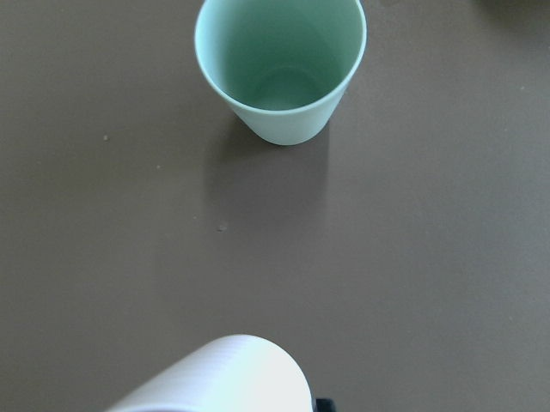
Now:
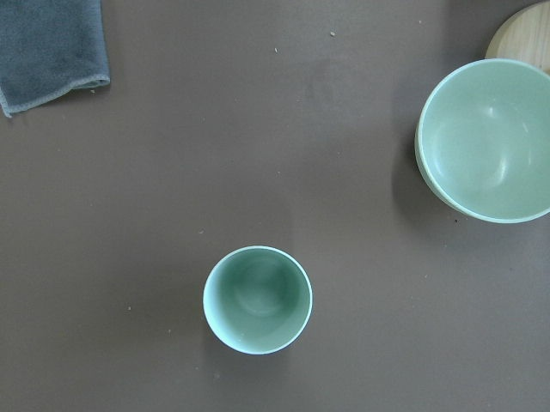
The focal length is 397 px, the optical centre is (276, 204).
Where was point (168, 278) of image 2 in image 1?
[158, 99]
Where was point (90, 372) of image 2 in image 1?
[50, 224]
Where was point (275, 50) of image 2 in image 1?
out of view
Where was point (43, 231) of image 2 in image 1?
[0, 45]
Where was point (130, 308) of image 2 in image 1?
[106, 139]
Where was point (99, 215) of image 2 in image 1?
[71, 22]
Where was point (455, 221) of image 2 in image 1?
out of view
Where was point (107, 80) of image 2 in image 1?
out of view
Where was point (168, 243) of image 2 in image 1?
[160, 54]
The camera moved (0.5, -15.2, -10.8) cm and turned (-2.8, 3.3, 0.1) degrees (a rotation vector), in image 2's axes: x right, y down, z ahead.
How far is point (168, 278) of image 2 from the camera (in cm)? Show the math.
Same point in image 1: (158, 99)
Lens distortion: small
Corrected for the turn = (158, 99) rotated by (2.8, -3.3, -0.1) degrees = (131, 76)
Disparity in y = 76 - 278 = -202 px
Pixels from centre = 76 - 204 = -128 px
Depth = (focal length * move down - pixels from centre * move ahead) / disparity = (397 * (-15.2) - (-128) * (-10.8)) / (-202) = (-6034.4 - 1382.4) / (-202) = -7416.8 / (-202) = 36.7 cm
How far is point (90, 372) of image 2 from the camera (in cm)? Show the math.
Same point in image 1: (50, 224)
Lens distortion: small
Corrected for the turn = (50, 224) rotated by (2.8, -3.3, -0.1) degrees = (19, 205)
Disparity in y = 205 - 372 = -167 px
Pixels from centre = 205 - 204 = 1 px
Depth = (focal length * move down - pixels from centre * move ahead) / disparity = (397 * (-15.2) - 1 * (-10.8)) / (-167) = (-6034.4 - (-10.8)) / (-167) = -6023.6 / (-167) = 36.1 cm
